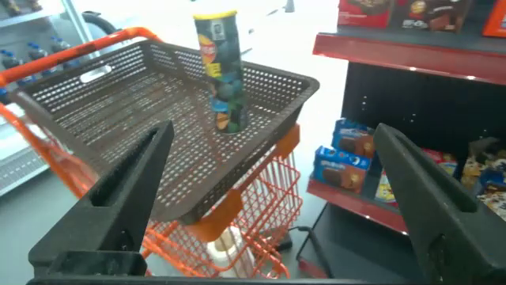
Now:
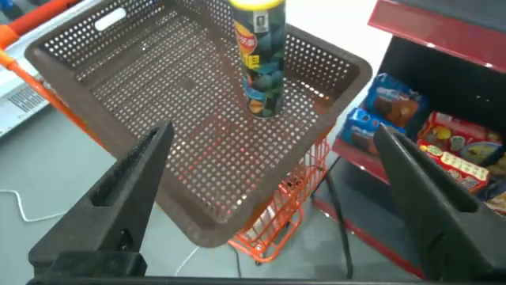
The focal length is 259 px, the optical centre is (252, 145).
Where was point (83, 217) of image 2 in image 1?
on the gripper
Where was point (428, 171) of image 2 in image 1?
on the gripper
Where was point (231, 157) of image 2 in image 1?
[200, 170]
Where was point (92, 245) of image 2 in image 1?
on the gripper
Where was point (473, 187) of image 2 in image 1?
hidden
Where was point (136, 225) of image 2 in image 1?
on the gripper
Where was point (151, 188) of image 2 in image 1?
on the gripper
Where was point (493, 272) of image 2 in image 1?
on the gripper
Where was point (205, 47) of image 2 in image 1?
[179, 90]
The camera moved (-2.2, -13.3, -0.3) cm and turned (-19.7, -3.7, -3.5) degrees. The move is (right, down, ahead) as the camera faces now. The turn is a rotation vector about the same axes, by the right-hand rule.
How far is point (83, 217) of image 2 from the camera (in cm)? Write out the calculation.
Match in image 1: it moves with the camera, so can't triangulate
Depth by eye ≈ 7.3 cm
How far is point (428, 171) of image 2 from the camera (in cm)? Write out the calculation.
Match in image 1: it moves with the camera, so can't triangulate
Depth by eye ≈ 9.4 cm
